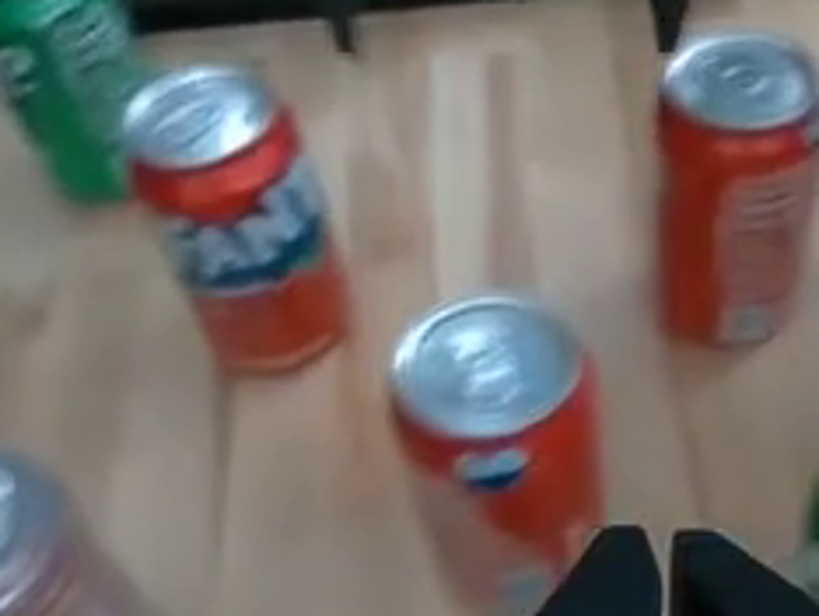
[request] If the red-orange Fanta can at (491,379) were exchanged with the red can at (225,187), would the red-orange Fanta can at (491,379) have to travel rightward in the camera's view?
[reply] No
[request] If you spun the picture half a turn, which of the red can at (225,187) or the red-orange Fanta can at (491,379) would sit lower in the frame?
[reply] The red can
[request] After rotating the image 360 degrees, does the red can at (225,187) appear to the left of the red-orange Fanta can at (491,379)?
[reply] Yes
